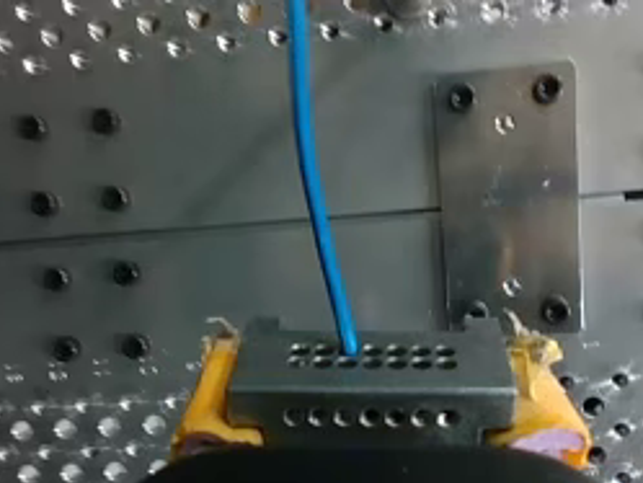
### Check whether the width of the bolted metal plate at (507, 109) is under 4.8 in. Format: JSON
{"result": true}

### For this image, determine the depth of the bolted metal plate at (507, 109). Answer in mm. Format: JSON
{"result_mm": 283}

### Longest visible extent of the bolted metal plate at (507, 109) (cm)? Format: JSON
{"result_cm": 8.9}

